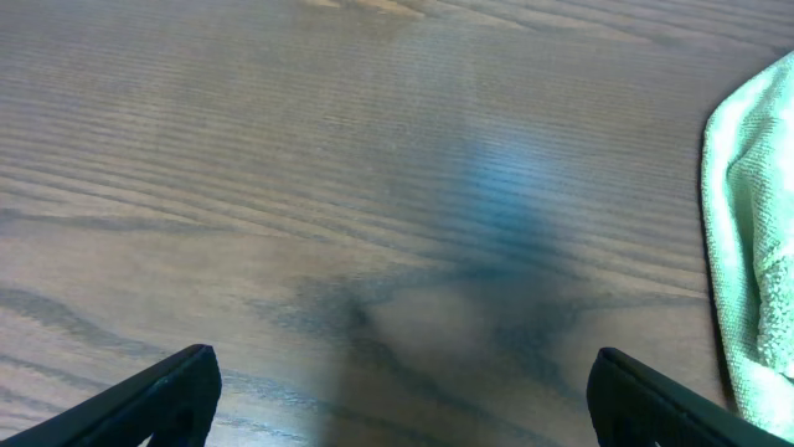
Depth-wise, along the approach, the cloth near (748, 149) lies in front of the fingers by 15 cm.
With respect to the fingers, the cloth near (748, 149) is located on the right.
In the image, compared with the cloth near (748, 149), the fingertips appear lower.
